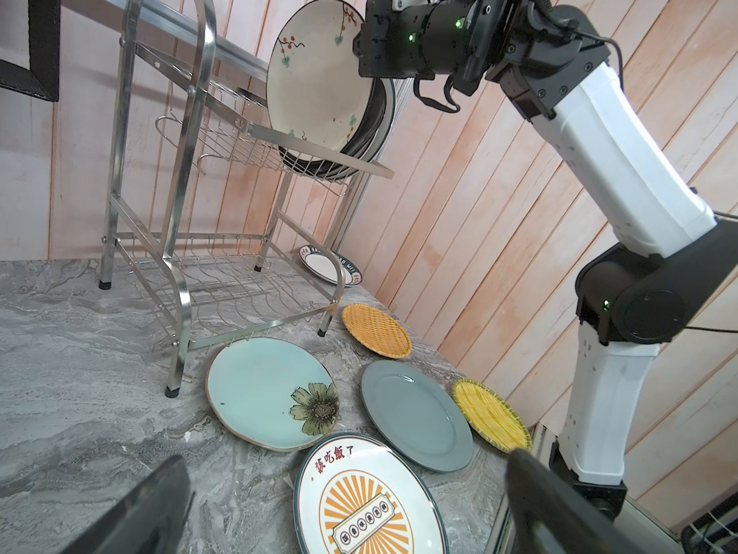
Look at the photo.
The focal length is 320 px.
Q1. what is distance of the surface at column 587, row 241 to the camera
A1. 72.1 cm.

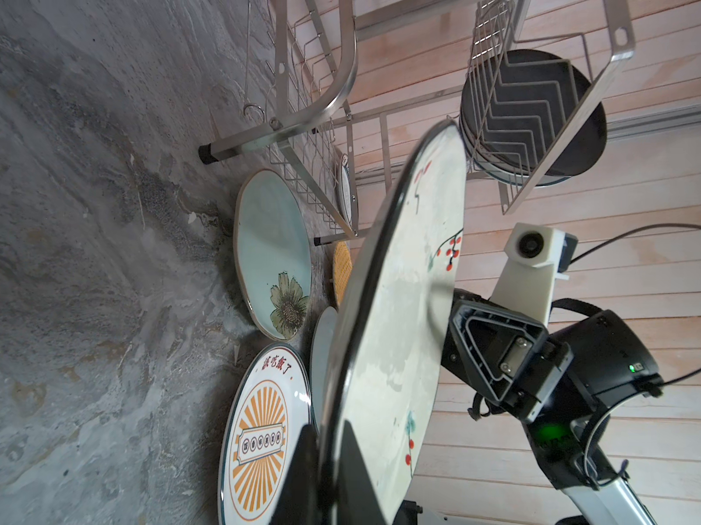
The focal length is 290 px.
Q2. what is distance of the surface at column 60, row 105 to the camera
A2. 15.4 cm.

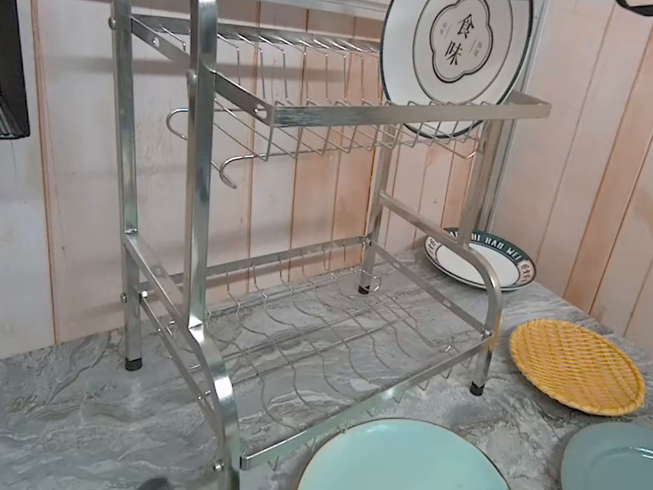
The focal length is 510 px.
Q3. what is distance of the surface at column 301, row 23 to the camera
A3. 64.5 cm.

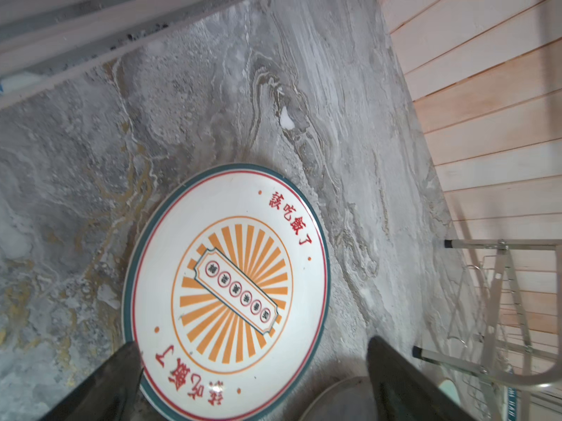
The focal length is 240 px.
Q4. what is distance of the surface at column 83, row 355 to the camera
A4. 11.9 cm.

